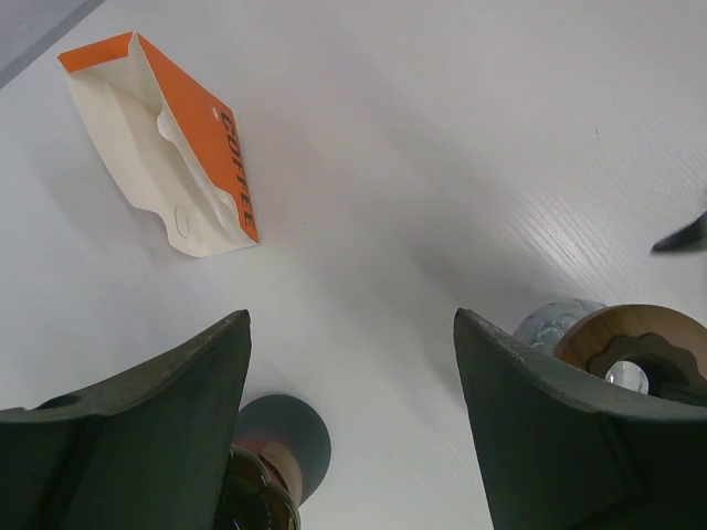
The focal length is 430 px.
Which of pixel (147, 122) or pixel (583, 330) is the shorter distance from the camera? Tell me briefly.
That's pixel (583, 330).

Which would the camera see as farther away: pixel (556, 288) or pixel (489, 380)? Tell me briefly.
It's pixel (556, 288).

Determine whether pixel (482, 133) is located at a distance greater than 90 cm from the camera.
no

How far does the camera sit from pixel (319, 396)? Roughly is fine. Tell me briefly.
I'd estimate 37 cm.

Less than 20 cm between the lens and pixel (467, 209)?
no

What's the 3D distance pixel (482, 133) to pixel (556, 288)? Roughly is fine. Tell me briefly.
About 14 cm apart.

